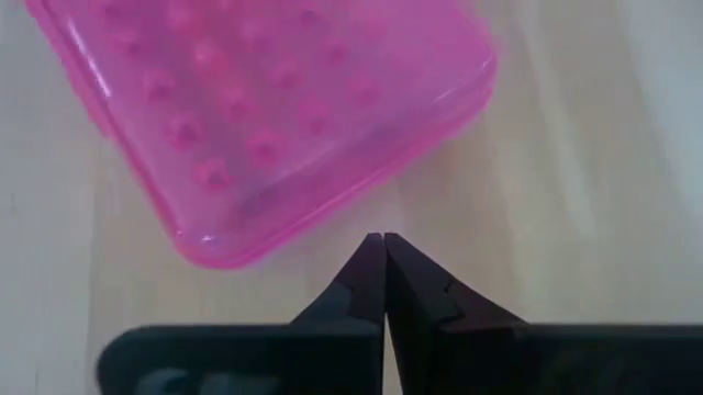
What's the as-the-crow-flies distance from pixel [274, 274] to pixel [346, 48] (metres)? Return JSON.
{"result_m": 0.096}
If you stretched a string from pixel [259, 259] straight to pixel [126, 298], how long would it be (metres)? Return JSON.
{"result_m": 0.056}
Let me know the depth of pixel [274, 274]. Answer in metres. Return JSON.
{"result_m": 0.149}
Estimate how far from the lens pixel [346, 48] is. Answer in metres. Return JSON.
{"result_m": 0.135}
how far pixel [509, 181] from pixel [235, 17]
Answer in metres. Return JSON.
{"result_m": 0.139}
